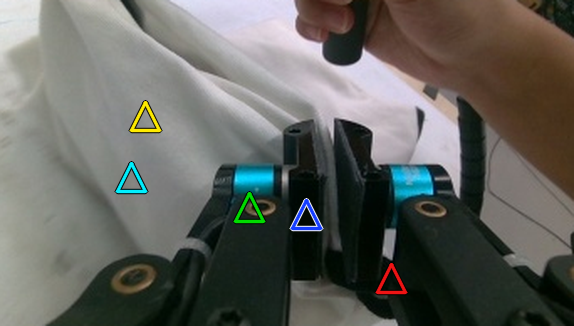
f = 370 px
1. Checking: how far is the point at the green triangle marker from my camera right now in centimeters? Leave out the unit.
7.4
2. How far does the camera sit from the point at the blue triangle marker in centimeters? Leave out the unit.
8.5
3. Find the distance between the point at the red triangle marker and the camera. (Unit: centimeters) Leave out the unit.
8.2
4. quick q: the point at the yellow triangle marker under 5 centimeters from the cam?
no
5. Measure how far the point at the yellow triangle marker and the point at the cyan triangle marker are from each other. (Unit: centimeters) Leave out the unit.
2.4
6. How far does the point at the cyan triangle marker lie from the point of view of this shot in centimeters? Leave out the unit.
12.9
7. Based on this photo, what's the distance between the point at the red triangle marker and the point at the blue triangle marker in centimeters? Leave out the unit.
2.4
